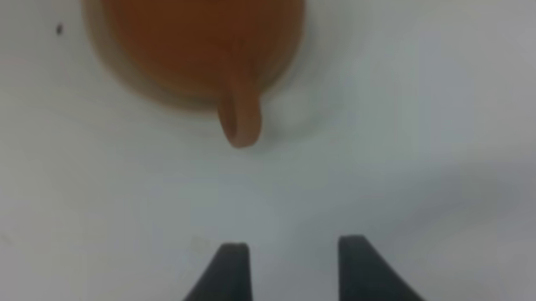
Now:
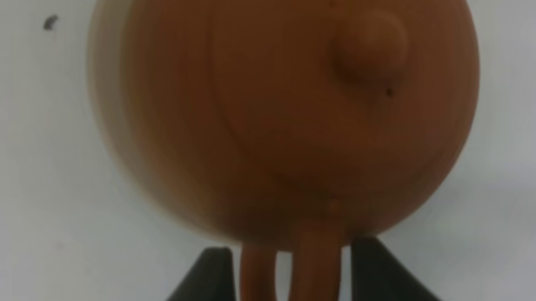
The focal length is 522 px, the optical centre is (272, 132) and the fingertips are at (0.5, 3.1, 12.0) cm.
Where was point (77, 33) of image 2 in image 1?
[77, 29]
